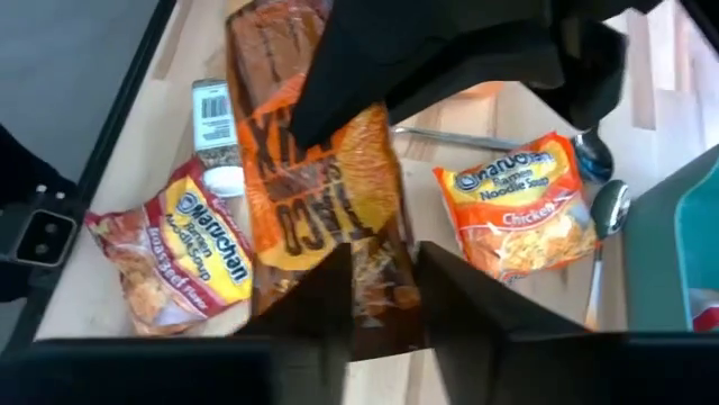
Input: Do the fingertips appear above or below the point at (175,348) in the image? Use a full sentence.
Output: In the image, the fingertips are above the point at (175,348).
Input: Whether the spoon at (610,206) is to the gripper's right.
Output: yes
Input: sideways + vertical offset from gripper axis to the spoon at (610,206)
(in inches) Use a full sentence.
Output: The in-plane displacement from the gripper axis to the spoon at (610,206) amounts to 8.5 in to the right and 2.6 in down.
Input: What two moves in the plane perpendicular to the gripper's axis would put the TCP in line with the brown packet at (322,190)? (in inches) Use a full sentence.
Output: The sideways and vertical offset from the gripper's axis to the brown packet at (322,190) is 0.8 in to the left and 0.8 in up.
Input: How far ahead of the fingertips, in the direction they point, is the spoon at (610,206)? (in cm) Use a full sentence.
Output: The spoon at (610,206) lies ahead of the gripper tips, along the gripper axis, by 20.8 cm.
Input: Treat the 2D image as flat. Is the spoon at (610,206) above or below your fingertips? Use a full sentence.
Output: In the 2D image, the spoon at (610,206) is above the fingertips.
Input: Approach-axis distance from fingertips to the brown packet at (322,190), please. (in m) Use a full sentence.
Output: The forward offset of the brown packet at (322,190) from the gripper's fingertips along the gripper's axis is 0.007 m.
